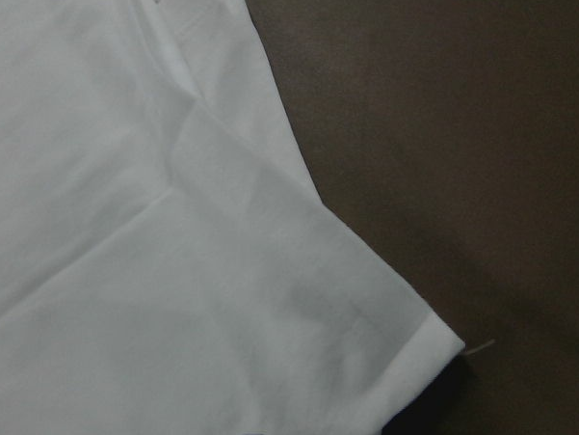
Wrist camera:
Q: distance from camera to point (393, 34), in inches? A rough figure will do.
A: 8 inches
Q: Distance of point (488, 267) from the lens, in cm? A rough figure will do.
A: 16 centimeters
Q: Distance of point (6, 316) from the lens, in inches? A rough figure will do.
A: 8 inches
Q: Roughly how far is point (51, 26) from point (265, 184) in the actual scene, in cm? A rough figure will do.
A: 16 centimeters
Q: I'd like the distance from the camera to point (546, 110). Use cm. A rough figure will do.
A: 17 centimeters
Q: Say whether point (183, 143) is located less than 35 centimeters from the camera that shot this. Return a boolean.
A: True
